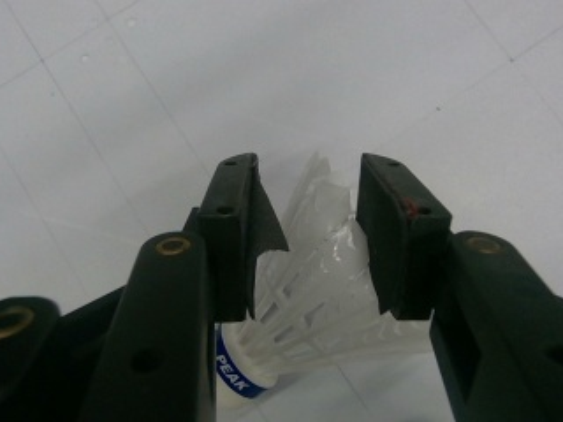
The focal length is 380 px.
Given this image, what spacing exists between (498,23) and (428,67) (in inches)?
1.31

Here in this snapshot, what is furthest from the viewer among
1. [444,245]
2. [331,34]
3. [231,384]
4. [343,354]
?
[331,34]

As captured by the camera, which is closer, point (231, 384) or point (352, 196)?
point (231, 384)

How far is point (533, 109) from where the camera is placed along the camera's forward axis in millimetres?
141

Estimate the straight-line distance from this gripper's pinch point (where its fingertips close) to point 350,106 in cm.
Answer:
5.4

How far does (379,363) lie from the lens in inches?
5.18

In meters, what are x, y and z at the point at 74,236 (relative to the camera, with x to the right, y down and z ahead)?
(-0.076, 0.009, 0.141)

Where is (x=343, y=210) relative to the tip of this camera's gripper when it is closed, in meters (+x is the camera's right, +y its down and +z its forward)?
(0.014, 0.004, 0.021)

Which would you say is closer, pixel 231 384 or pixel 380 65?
pixel 231 384

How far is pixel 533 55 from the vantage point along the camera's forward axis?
143mm

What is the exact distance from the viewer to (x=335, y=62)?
0.146 metres

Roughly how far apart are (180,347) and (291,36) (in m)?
0.129

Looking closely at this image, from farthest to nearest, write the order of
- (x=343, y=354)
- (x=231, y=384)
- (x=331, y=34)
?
(x=331, y=34), (x=343, y=354), (x=231, y=384)

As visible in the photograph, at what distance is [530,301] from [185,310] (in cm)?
5.6

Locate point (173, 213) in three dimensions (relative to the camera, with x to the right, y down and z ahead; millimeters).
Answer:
(-40, 1, 141)

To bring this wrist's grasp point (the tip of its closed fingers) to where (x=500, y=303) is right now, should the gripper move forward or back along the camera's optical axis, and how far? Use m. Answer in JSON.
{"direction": "back", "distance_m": 0.047}

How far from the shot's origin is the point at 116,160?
14.4 centimetres

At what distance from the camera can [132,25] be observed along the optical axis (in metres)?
0.150

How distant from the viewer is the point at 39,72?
149 mm

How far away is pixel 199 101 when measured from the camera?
0.146 metres

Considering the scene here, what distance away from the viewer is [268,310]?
11.5 centimetres

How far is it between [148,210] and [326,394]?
0.092m

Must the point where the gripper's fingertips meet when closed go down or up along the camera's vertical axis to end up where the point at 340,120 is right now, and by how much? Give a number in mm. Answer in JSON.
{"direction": "up", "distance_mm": 29}

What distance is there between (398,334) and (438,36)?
113mm

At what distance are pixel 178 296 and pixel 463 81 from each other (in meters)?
0.133

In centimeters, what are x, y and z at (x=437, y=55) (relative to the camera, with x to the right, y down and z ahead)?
(6.0, -6.0, 14.5)

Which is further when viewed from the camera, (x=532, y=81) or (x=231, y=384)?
(x=532, y=81)
